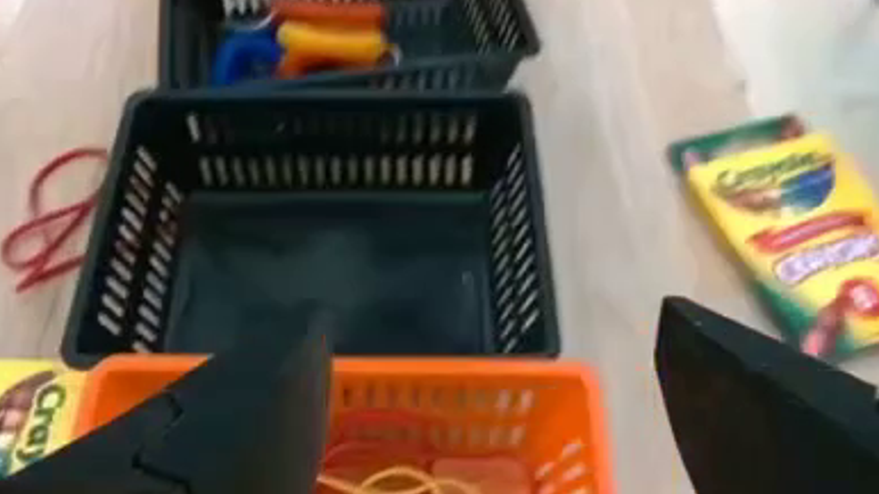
The lateral and vertical move bringing the gripper in line with the orange tray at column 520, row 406 is 21 mm to the right and 86 mm down.
To be level with the orange tray, the gripper must still advance 99 mm.
The remaining forward travel before the fingers are even with the yellow-and-green crayon box at column 850, row 292 is 165 mm.
